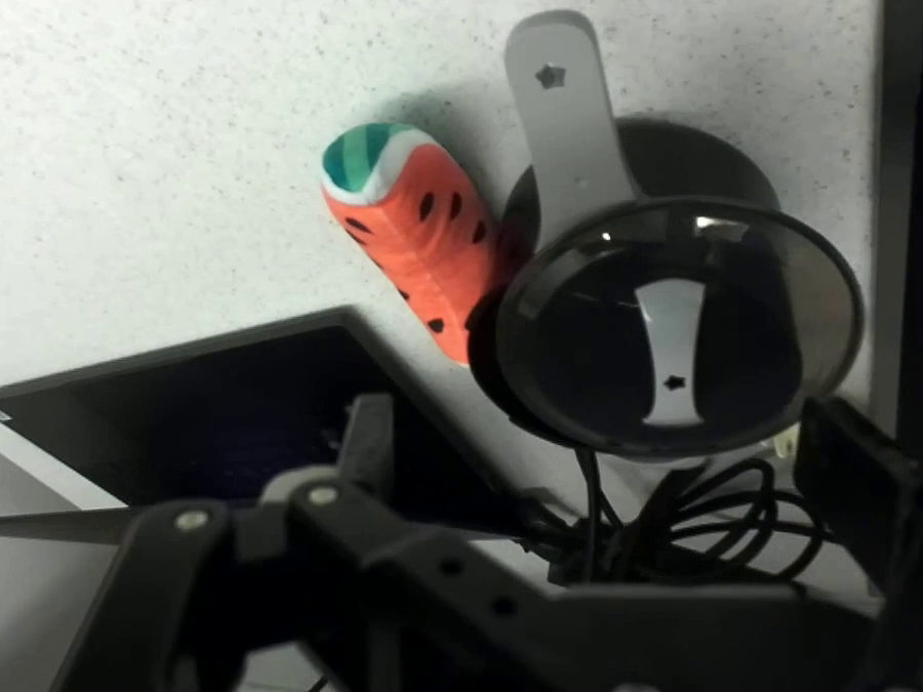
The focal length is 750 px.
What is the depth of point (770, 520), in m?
0.411
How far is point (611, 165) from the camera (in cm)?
20.7
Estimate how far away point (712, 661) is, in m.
0.084
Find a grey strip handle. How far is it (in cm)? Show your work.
Pixel: (554, 63)
Opposite edges: (525, 133), (613, 117)
Size in pixels = √((613 - 525)² + (133 - 117)²) = 89 px
Actual size ≈ 2.3 cm
Distance from the camera = focal length · actual size / size in pixels = 750 · 2.3 / 89 = 19.4 cm
